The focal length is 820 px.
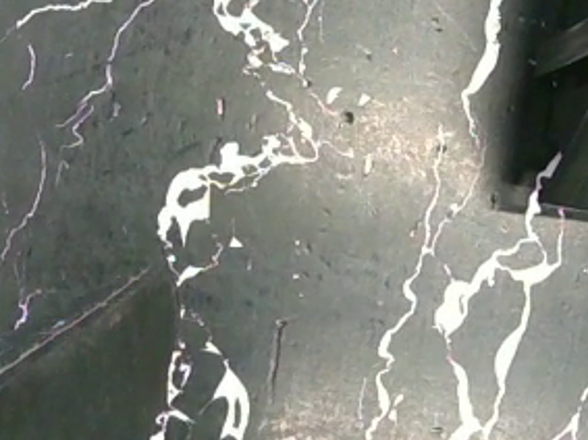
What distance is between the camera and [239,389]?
0.303m

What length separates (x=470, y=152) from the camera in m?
0.307

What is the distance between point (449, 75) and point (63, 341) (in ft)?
0.737

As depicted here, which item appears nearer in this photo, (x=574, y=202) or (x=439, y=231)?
(x=574, y=202)

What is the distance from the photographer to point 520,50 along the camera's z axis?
308mm

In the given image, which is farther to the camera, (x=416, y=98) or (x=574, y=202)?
(x=416, y=98)

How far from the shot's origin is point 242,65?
30.1cm

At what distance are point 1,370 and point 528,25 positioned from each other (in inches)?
10.17

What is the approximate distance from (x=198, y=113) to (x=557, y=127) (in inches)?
5.12

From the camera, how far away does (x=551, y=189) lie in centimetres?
28.4

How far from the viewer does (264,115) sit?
30.2 centimetres

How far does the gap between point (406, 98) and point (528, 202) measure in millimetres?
63

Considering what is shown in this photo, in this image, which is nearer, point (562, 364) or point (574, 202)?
point (574, 202)

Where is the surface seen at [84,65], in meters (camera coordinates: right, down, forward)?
(-0.072, -0.055, 0.298)

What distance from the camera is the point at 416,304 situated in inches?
12.07

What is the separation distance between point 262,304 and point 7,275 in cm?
8.7

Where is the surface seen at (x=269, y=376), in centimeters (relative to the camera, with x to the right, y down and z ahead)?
(-0.8, 5.7, 30.4)

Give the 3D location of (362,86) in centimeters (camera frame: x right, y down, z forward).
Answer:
(2.6, -5.0, 30.4)

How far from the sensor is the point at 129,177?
0.300m

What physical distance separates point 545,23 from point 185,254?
6.42 inches

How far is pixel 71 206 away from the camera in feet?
0.979
